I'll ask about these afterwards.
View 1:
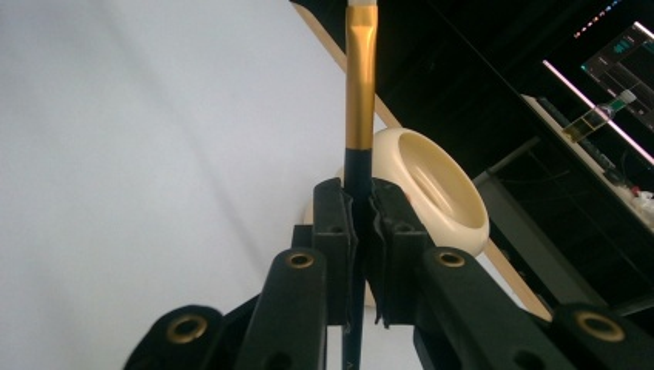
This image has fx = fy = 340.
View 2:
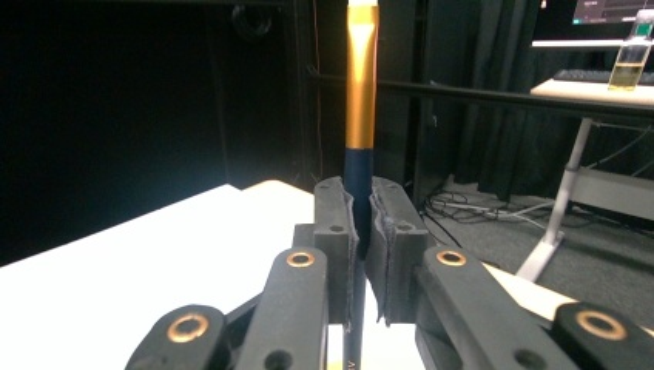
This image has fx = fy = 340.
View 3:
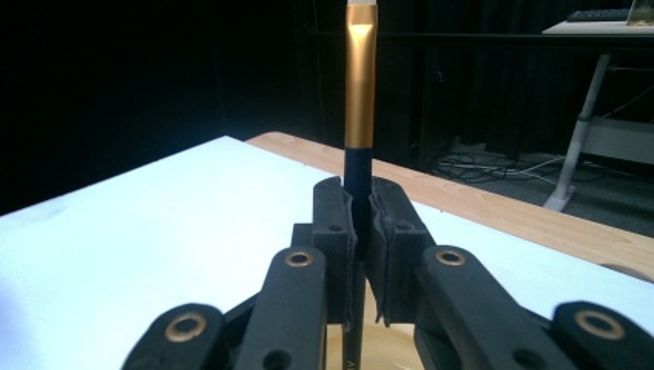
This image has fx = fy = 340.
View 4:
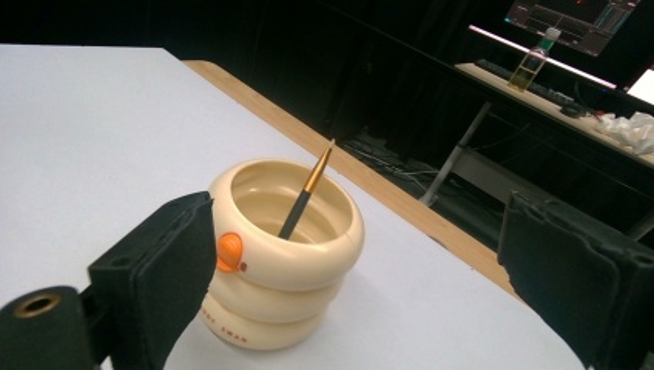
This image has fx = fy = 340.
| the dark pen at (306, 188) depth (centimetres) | 23.3 |
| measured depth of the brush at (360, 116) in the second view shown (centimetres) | 9.5 |
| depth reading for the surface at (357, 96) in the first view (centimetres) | 8.7 |
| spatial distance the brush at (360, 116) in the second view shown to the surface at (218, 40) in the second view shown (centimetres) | 129.0 |
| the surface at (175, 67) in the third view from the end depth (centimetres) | 111.9 |
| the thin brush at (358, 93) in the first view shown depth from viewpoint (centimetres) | 8.7 |
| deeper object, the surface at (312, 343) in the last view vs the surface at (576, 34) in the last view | surface at (576, 34) in the last view |
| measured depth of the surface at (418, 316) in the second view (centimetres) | 7.9 |
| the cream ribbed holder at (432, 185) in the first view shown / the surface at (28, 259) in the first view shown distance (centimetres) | 24.7 |
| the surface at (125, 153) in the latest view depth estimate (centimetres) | 33.7 |
